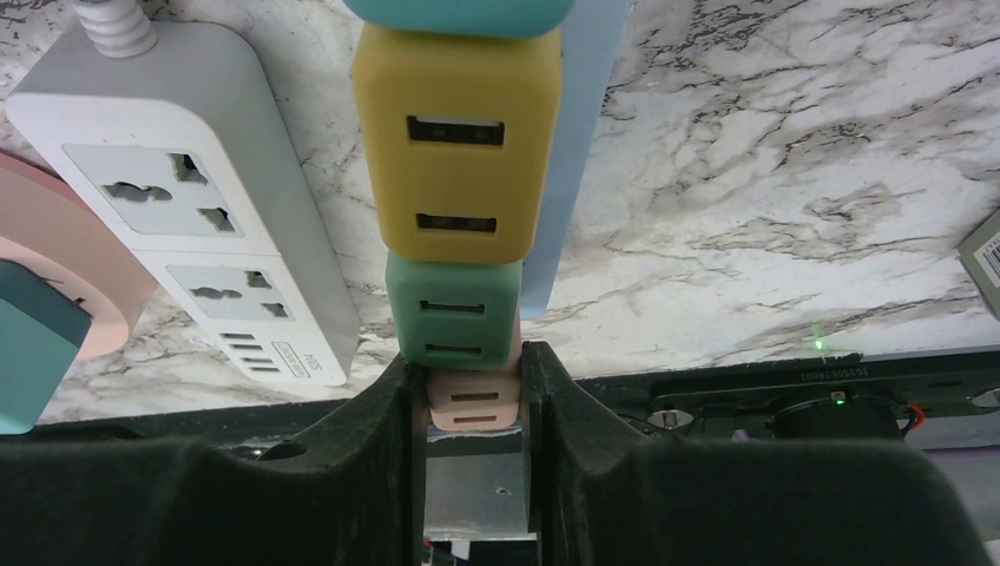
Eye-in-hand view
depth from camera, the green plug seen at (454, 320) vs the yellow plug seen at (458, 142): farther
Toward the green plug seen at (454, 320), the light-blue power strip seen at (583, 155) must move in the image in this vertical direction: down.
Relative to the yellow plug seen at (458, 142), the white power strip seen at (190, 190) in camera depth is farther.
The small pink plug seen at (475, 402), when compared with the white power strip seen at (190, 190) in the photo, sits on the right.
